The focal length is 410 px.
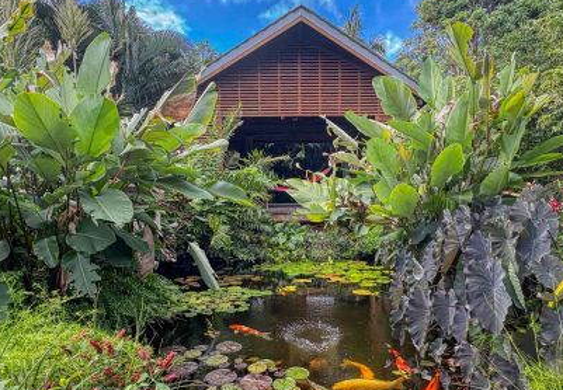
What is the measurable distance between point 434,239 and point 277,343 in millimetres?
1532

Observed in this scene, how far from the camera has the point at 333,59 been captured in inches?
411

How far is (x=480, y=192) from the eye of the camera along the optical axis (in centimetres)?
285

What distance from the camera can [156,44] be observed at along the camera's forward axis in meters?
21.0

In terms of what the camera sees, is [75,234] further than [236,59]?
No

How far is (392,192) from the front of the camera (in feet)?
9.19

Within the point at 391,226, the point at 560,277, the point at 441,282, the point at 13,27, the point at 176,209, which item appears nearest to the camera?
the point at 13,27

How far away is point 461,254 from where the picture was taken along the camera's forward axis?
259 cm

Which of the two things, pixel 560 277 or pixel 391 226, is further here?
pixel 391 226

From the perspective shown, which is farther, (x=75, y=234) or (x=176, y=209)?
(x=176, y=209)

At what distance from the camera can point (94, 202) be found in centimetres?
262

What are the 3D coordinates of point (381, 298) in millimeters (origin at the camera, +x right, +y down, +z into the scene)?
(1174, 1214, 4662)

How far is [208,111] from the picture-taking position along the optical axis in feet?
12.6

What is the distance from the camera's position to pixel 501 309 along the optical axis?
204 centimetres

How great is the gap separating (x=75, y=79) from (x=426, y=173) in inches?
116

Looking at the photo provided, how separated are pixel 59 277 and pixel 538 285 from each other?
3.15 metres

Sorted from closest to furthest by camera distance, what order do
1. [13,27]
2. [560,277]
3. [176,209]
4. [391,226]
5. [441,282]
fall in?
[13,27] → [560,277] → [441,282] → [391,226] → [176,209]

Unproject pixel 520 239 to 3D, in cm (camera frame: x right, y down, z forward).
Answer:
(145, 27, 241)

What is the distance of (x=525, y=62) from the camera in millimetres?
16075

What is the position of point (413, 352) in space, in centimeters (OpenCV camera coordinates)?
(103, 123, 306)

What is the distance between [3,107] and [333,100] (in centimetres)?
832

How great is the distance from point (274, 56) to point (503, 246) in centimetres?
910

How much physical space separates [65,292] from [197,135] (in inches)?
62.3
